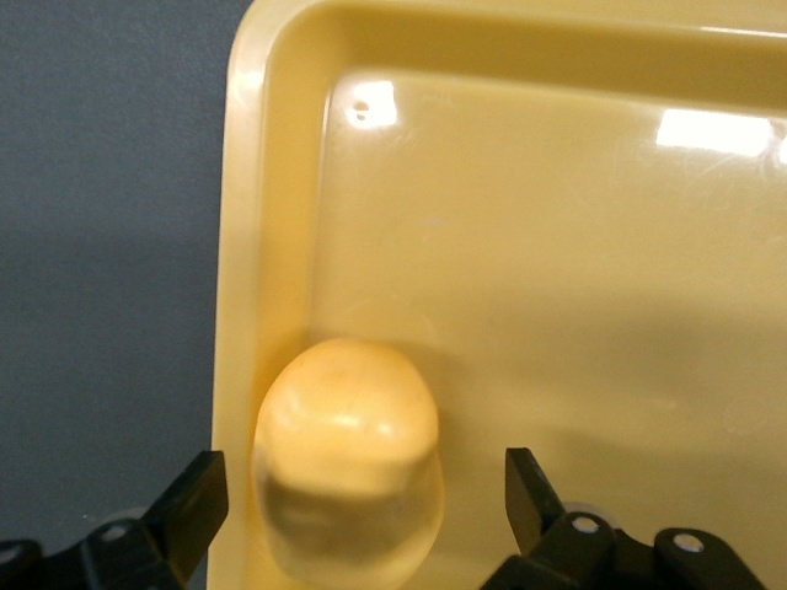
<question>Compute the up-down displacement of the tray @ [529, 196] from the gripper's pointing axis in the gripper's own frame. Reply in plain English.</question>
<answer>Estimate: 9.9 cm up.</answer>
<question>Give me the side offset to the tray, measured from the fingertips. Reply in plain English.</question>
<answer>5.8 cm to the right, roughly.</answer>
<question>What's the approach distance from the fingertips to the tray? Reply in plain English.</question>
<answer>1.5 cm or so.</answer>
